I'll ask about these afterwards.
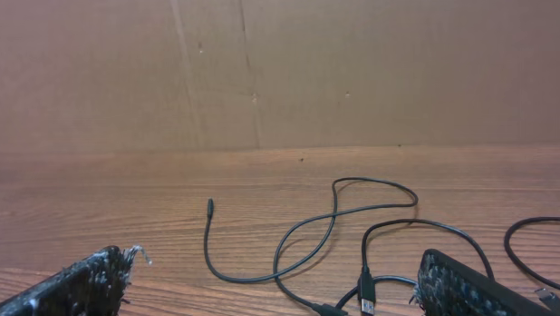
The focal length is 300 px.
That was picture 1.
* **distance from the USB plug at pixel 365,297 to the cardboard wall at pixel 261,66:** 0.458 m
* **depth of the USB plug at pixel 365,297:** 0.283 m
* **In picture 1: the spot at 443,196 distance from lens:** 0.431 m
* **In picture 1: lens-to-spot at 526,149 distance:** 0.533 m
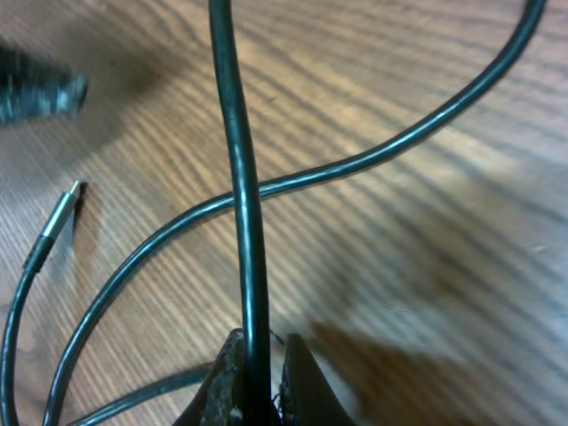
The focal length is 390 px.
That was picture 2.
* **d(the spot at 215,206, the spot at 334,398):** 0.087 m
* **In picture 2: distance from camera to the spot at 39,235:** 0.181 m
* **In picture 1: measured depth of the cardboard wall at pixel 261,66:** 0.591 m
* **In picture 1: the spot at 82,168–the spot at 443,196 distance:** 0.731 m
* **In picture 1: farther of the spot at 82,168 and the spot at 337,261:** The spot at 82,168
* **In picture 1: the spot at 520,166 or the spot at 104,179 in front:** The spot at 520,166
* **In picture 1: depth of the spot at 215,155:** 0.657 m
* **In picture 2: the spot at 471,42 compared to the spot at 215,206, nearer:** The spot at 471,42
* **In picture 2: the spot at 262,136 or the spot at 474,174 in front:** The spot at 474,174
